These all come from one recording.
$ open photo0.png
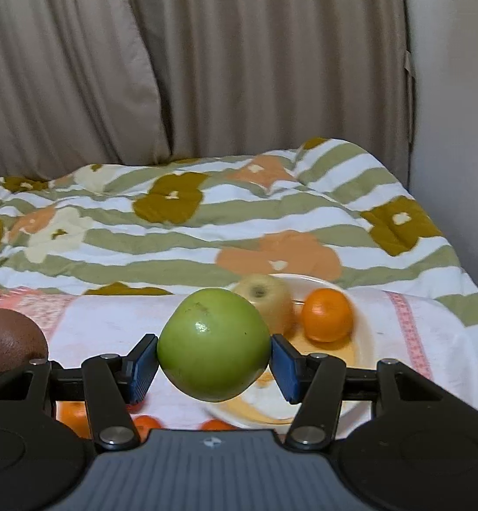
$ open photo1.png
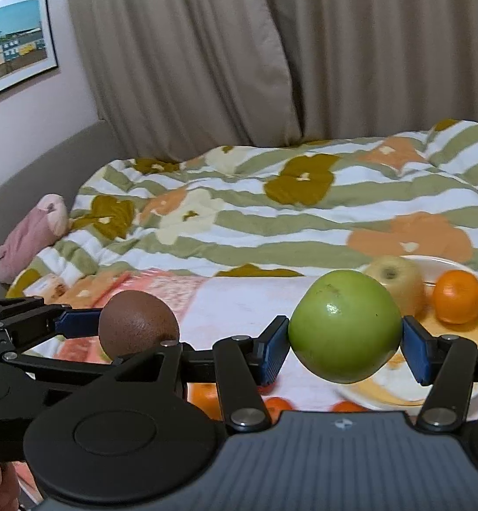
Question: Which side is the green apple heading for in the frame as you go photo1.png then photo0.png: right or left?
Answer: Left

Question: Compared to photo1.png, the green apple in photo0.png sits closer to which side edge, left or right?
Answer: Left

